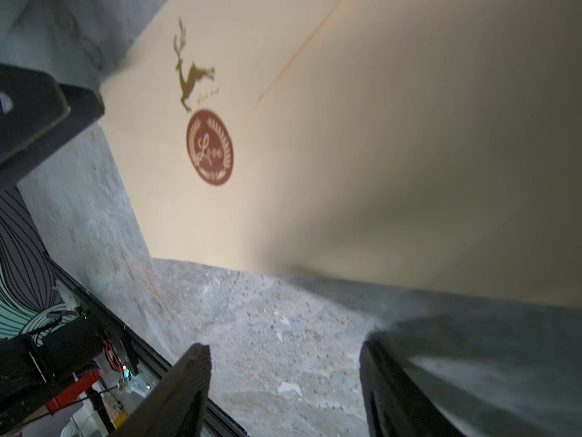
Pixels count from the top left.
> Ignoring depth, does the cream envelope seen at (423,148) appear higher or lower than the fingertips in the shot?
higher
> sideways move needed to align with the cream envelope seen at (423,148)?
right: 1.4 inches
